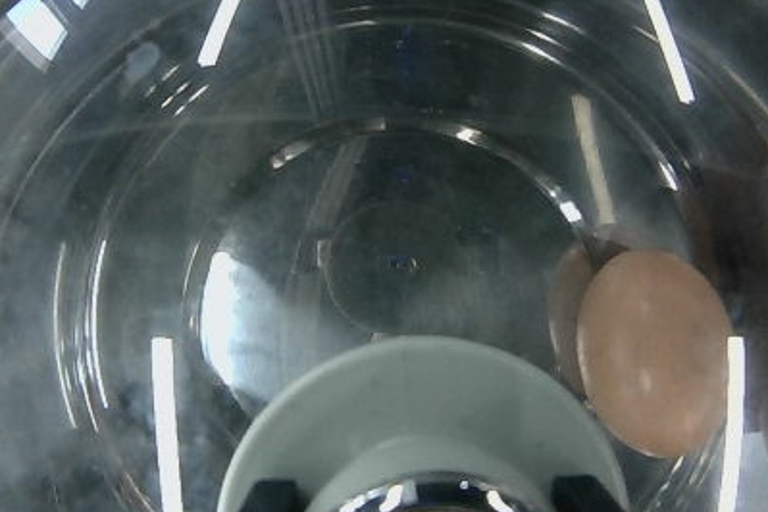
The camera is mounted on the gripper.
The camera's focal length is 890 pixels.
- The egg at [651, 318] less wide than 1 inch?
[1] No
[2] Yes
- 1
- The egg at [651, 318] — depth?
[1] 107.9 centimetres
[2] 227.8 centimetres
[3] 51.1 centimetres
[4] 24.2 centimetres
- 4
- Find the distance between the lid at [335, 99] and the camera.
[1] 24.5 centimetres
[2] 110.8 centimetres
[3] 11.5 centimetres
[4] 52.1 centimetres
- 1
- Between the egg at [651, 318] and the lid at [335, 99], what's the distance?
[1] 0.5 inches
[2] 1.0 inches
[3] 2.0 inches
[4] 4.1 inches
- 4
